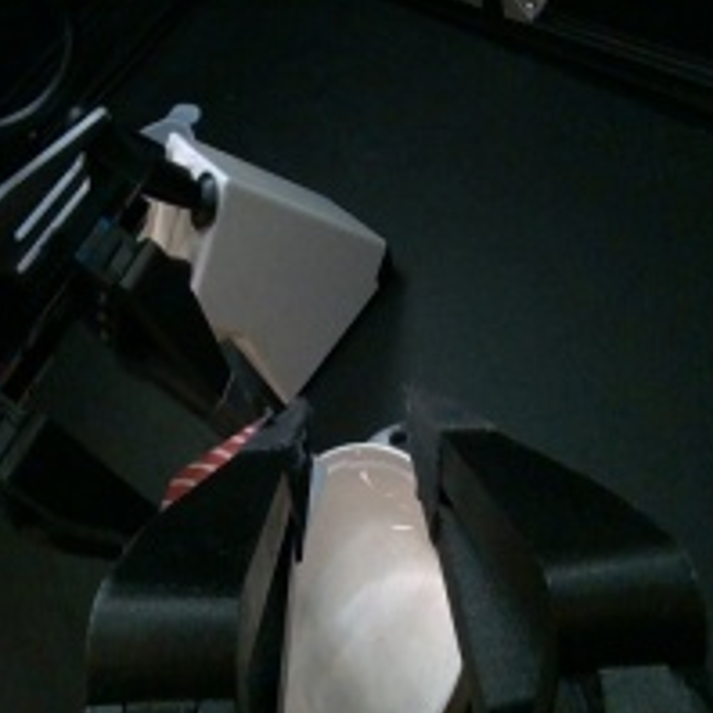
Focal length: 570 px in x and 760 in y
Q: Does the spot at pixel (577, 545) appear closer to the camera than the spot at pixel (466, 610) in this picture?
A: Yes.
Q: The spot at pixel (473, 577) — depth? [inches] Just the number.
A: 5
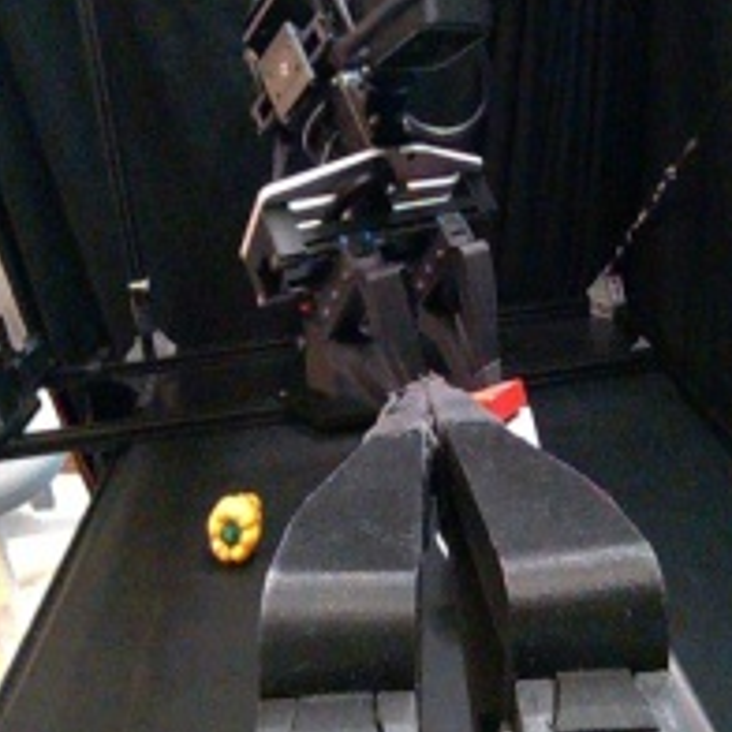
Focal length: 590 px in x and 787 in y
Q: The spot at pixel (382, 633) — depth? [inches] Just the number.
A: 3
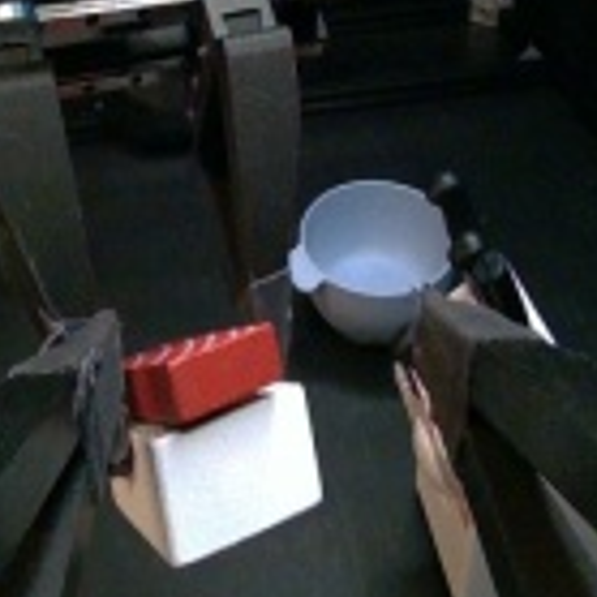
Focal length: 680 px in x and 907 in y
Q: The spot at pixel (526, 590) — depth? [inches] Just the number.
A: 4
